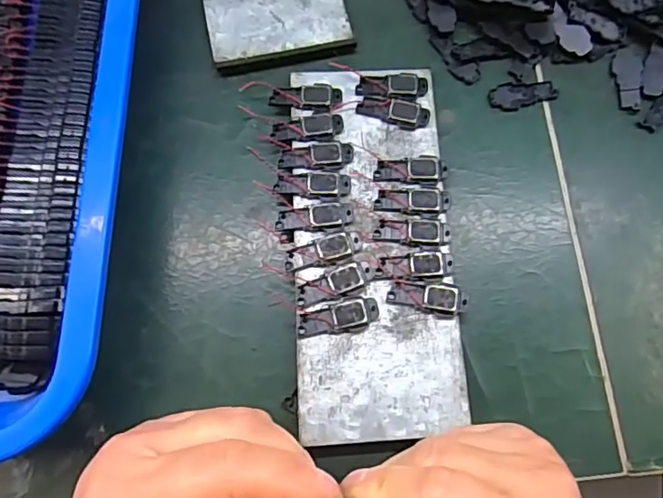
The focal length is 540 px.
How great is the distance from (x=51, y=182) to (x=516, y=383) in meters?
0.25

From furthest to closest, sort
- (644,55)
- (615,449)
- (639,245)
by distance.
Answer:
(644,55) → (639,245) → (615,449)

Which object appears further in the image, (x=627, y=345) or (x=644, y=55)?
(x=644, y=55)

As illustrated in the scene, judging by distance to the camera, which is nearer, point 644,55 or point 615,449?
point 615,449

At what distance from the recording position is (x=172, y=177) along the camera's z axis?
29.4 centimetres

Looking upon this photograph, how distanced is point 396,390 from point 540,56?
8.30 inches

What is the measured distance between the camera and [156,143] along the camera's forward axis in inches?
11.76

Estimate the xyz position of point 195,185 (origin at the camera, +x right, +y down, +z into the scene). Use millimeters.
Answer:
(-72, -34, 293)

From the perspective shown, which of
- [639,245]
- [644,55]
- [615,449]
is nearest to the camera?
[615,449]

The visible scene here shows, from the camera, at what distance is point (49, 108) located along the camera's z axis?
0.29 metres

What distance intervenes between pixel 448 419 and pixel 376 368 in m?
0.04

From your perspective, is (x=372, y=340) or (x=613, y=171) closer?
(x=372, y=340)

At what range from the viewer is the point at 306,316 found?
0.26 metres

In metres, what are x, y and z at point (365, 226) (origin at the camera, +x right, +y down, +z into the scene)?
(0.017, -0.011, 0.276)

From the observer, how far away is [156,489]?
168 mm

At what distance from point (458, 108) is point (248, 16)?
13.3cm

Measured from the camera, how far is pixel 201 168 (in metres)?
0.30

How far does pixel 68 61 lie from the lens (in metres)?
0.30

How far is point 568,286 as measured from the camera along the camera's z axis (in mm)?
272

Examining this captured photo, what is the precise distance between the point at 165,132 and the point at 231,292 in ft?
0.32

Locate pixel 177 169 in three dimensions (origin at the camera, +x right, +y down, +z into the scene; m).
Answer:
(-0.082, -0.043, 0.296)

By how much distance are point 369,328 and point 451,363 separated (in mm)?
42

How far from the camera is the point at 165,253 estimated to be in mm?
281
